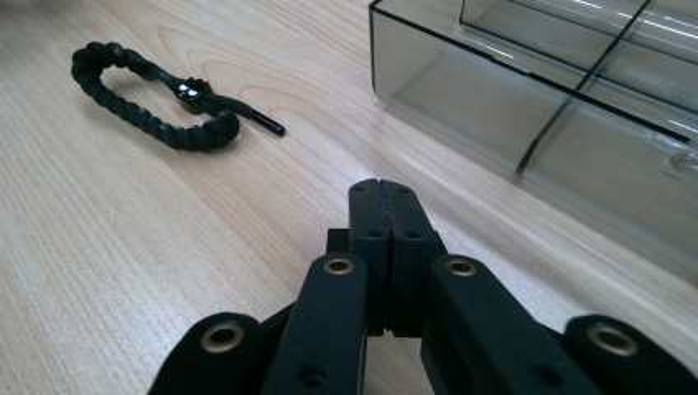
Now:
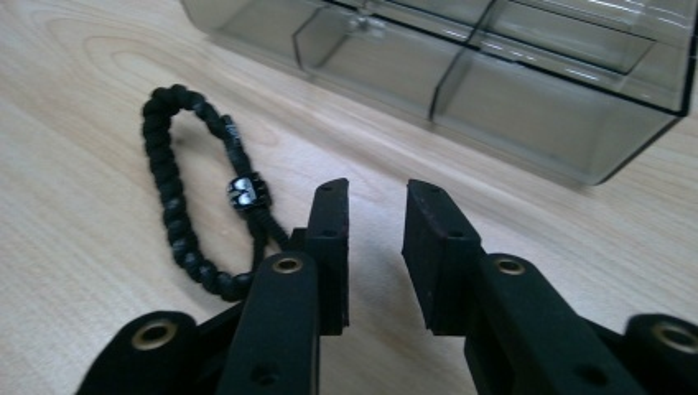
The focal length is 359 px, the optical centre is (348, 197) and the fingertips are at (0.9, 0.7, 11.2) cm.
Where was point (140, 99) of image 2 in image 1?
[302, 175]
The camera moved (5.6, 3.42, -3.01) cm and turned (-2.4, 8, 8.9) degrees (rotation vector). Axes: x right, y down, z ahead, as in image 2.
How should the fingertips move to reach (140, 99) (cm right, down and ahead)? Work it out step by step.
Match in image 1: (302, 175)
Lens distortion: small
Without the rotation = (302, 175) rotated by (2.4, -8, -8.9) degrees = (246, 171)
Disparity in x = 246 − 140 = 106 px
Pixels from centre = 246 − 348 = -102 px
Depth = (focal length × move right − pixels from centre × move ahead) / disparity = (359 × 5.6 − (-102) × (-3.01)) / 106 = (2010.4 − 307.02) / 106 = 1703.38 / 106 = 16.1 cm
Right of the camera = (x − centre x) × depth / focal length = (140 − 348) × 16.1 / 359 = -9.3 cm
Down from the camera = (y − centre y) × depth / focal length = (99 − 197) × 16.1 / 359 = -4.4 cm
From the fingertips = (right, down, depth) − fingertips = (-9.3, -4.4, 16.1) − (0.9, 0.7, 11.2) = (-10.2, -5.1, 4.9) cm
Is that point where the fingertips would close? no
